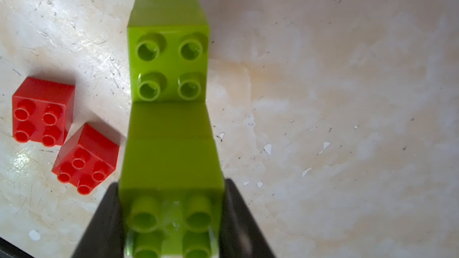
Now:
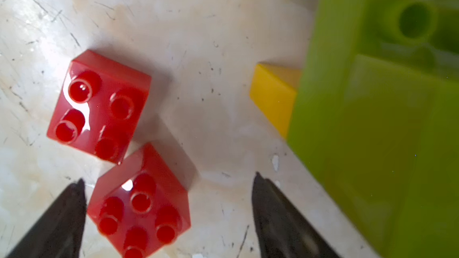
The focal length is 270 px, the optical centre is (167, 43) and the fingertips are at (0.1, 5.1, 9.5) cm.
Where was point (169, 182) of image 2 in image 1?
[102, 145]
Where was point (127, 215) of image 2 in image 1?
[75, 170]
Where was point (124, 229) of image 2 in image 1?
[75, 177]
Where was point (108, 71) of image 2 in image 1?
[38, 97]
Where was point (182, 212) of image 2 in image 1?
[109, 162]
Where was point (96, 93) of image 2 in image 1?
[32, 112]
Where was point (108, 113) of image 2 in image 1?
[43, 122]
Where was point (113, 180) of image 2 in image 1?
[64, 153]
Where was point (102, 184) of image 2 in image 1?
[60, 153]
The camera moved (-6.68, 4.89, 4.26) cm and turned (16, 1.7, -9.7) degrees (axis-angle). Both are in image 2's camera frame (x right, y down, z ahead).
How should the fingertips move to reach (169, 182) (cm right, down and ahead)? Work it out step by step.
Match in image 1: (102, 145)
Lens distortion: small
Corrected for the turn = (102, 145) rotated by (-16, -1.7, 9.7) degrees = (56, 229)
Disparity in x = 56 - 169 = -113 px
Pixels from centre = 56 - 167 = -111 px
Depth = (focal length × move right - pixels from centre × move ahead) / disparity = (270 × (-6.68) - (-111) × 4.26) / (-113) = (-1803.6 - (-472.86)) / (-113) = -1330.74 / (-113) = 11.8 cm
Right of the camera ≈ 0.1 cm
Down from the camera ≈ 5.7 cm
Offset = (right, down, depth) - fingertips = (0.1, 5.7, 11.8) - (0.1, 5.1, 9.5) = (0.0, 0.6, 2.3) cm
If I closed now, would that point be between the fingertips? no
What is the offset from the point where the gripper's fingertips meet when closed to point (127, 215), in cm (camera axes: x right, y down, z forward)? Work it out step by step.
Match in image 1: (75, 170)
Lens distortion: small
Corrected for the turn = (75, 170) rotated by (-16, -1.7, 9.7) degrees = (16, 258)
Disparity in x = 16 - 127 = -111 px
Pixels from centre = 16 - 167 = -151 px
Depth = (focal length × move right - pixels from centre × move ahead) / disparity = (270 × (-6.68) - (-151) × 4.26) / (-111) = (-1803.6 - (-643.26)) / (-111) = -1160.34 / (-111) = 10.5 cm
Right of the camera ≈ -1.6 cm
Down from the camera ≈ 6.3 cm
Offset = (right, down, depth) - fingertips = (-1.6, 6.3, 10.5) - (0.1, 5.1, 9.5) = (-1.7, 1.2, 1.0) cm
If I closed now, would that point be between the fingertips? maybe
